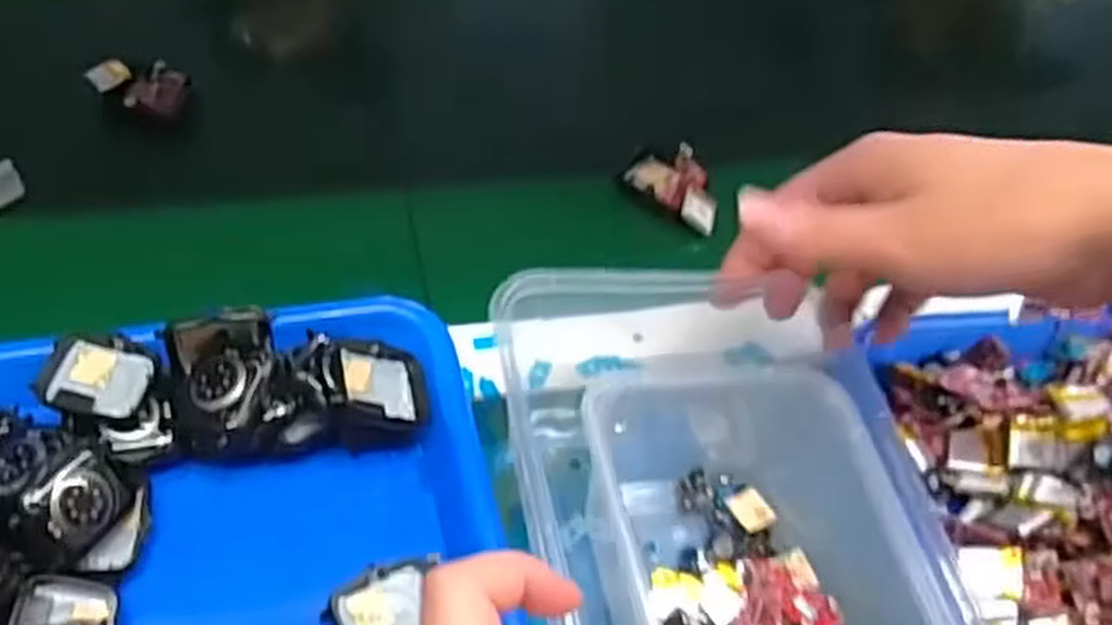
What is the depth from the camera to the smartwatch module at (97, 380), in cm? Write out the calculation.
Edges: (38, 380), (157, 380)
Physical size across the view ≈ 4.9 cm
Size in the image = 157 - 38 = 119 px
Focal length ≈ 920 px
Distance from the camera = focal length × physical size / size in the image = 920 × 4.9 / 119 = 37.9 cm
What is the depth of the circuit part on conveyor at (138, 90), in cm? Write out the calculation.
Edges: (84, 75), (190, 98)
Physical size across the view ≈ 6.1 cm
Size in the image = √((190 - 84)² + (98 - 75)²) = 108 px
Distance from the camera = focal length × physical size / size in the image = 920 × 6.1 / 108 = 52.0 cm
